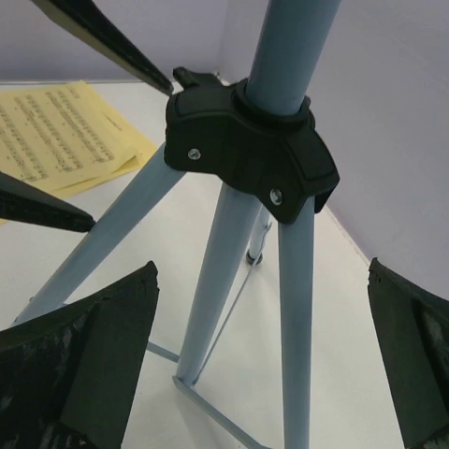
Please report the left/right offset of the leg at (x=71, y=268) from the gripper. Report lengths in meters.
Roughly 0.091 meters to the left.
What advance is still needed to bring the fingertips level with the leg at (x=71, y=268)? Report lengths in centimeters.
Around 1.5 centimeters forward.
